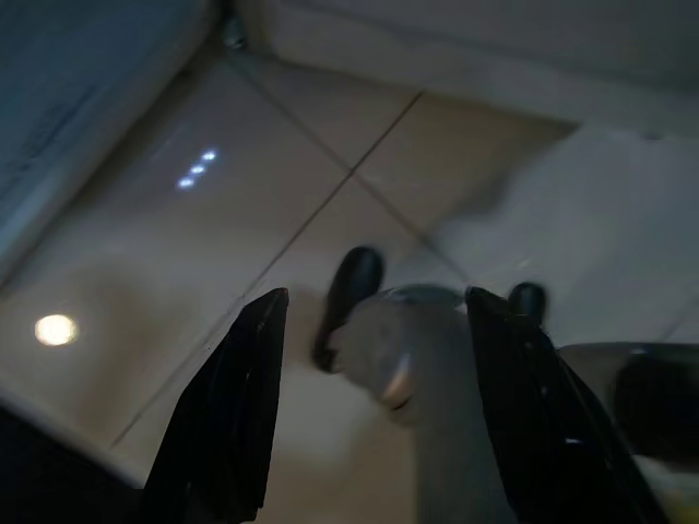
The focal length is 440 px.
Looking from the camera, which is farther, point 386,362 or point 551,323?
point 551,323

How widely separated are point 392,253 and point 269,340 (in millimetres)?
536

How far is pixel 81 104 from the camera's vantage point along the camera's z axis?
1.281ft

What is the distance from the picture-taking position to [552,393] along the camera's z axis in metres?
0.076

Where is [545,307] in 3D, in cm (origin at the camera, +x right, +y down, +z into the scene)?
(29.6, 6.9, 65.1)

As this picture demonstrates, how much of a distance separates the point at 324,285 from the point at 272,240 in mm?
98

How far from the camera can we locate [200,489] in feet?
0.221

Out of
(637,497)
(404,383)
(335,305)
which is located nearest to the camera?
(637,497)

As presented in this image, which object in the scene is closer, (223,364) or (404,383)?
(223,364)

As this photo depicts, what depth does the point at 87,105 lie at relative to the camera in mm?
391

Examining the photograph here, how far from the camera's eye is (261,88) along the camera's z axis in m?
0.573

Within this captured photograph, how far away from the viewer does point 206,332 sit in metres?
0.590

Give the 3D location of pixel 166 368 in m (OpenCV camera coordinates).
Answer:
(-0.240, 0.143, 0.585)

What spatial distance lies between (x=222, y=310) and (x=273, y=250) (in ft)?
0.347

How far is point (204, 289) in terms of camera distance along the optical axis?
583 millimetres

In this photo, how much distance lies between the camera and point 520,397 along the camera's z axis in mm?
82

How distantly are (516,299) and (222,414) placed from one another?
62.9 cm

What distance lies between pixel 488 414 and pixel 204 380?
60mm

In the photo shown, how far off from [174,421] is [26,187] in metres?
0.416

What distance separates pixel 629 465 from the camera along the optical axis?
66mm

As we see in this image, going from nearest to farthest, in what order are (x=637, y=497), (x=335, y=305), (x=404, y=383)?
1. (x=637, y=497)
2. (x=404, y=383)
3. (x=335, y=305)

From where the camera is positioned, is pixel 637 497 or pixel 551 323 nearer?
pixel 637 497

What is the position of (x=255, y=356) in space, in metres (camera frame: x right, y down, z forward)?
(-0.018, 0.019, 0.086)
